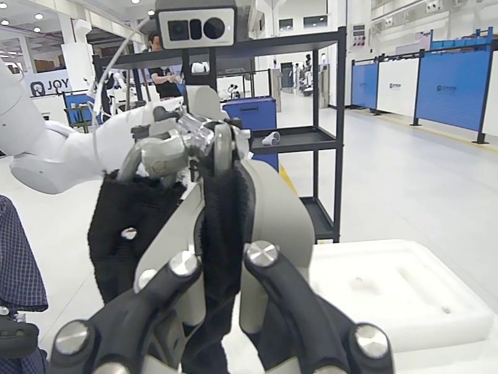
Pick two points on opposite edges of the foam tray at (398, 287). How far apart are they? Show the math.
Actual span ≈ 25.1 cm
Opposite edges: (336, 244), (466, 342)
Span in the image = √((466 - 336)² + (342 - 244)²) = 163 px
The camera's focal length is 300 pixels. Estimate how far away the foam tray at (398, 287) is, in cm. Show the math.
Depth = focal length · actual span / span in the image = 300 · 25.1 / 163 = 46.2 cm
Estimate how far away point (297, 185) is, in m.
2.465
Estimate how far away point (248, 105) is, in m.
1.750
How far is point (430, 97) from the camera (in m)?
3.866
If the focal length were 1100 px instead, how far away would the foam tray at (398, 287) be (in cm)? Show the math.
Depth = focal length · actual span / span in the image = 1100 · 25.1 / 163 = 169.4 cm
